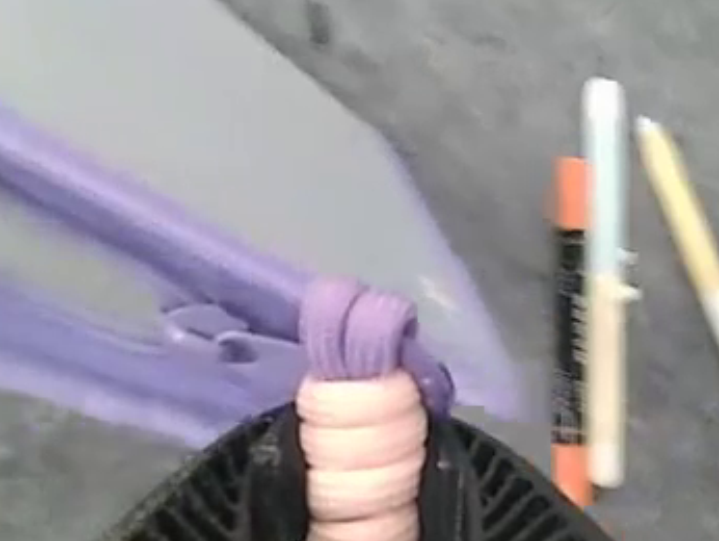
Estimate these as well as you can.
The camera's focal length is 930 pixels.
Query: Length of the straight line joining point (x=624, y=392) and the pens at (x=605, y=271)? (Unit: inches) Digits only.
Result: 1.7
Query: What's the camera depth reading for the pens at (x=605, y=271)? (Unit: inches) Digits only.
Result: 12.7
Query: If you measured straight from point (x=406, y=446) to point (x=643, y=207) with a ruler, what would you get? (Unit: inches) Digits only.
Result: 8.9
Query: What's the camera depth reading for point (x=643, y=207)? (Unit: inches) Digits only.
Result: 13.0
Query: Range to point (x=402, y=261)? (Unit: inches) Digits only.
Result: 12.4
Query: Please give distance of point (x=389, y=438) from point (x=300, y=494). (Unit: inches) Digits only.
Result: 0.6
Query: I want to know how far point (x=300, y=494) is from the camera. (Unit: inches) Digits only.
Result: 5.0
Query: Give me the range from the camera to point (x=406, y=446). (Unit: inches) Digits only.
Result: 5.1
